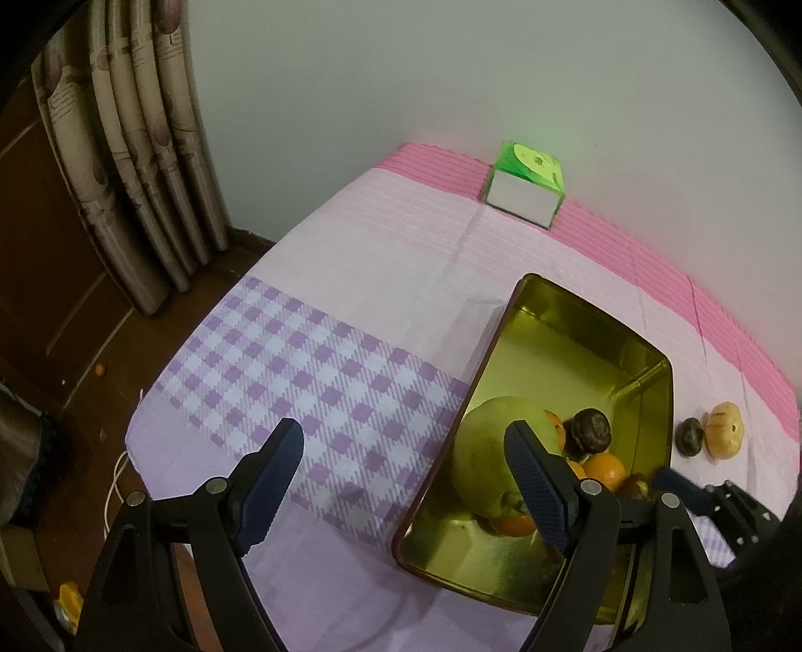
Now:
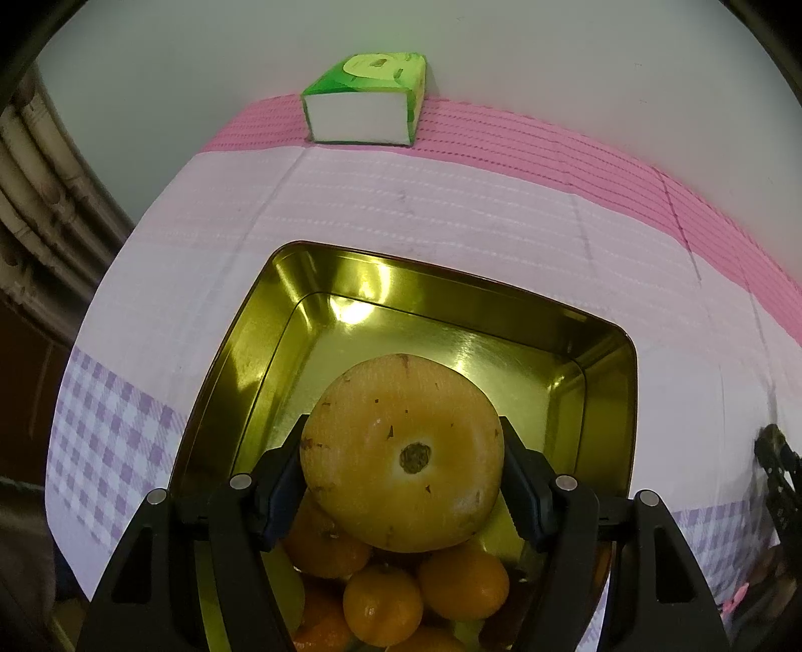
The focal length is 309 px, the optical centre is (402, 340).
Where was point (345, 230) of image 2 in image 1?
[524, 276]
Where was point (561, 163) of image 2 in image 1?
[633, 266]
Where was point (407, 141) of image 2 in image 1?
[548, 225]
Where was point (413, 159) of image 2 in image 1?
[553, 240]
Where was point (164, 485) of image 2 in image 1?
[386, 410]
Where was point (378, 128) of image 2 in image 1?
[535, 212]
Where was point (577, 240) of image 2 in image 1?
[640, 318]
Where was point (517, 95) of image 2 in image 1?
[612, 209]
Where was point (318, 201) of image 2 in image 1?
[502, 250]
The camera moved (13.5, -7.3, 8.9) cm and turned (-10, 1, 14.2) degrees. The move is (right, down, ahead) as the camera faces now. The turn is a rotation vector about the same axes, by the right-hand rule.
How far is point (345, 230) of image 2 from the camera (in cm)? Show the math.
Match in image 1: (524, 276)
Lens distortion: too large to triangulate
Estimated depth ~ 19.6 cm
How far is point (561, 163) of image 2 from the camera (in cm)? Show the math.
Match in image 1: (633, 266)
Lens distortion: too large to triangulate
Estimated depth ~ 23.9 cm
